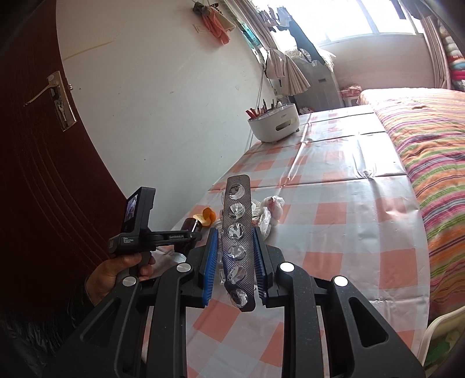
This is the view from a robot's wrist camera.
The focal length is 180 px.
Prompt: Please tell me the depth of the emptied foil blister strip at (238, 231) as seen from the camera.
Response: roughly 10.6 cm

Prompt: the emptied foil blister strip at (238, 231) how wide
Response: roughly 1.8 cm

